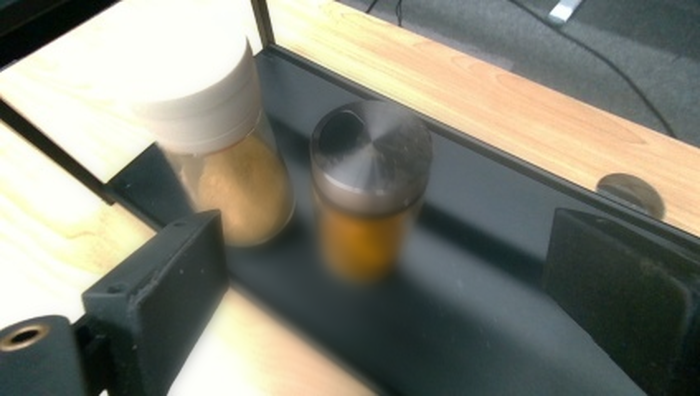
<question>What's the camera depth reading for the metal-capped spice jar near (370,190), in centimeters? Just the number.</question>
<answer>14.8</answer>
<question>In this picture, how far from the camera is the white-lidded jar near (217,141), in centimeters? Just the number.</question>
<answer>16.3</answer>
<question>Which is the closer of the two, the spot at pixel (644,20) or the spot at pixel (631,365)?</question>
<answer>spot at pixel (631,365)</answer>
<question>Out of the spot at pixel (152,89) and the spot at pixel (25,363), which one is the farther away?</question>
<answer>spot at pixel (152,89)</answer>
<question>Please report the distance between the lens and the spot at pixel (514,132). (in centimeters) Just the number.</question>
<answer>32.7</answer>
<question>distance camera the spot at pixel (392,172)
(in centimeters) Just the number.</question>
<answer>15.1</answer>
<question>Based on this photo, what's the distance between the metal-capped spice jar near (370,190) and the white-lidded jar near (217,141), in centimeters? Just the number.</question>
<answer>7.4</answer>
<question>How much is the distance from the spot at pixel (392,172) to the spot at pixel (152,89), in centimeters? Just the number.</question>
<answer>10.1</answer>
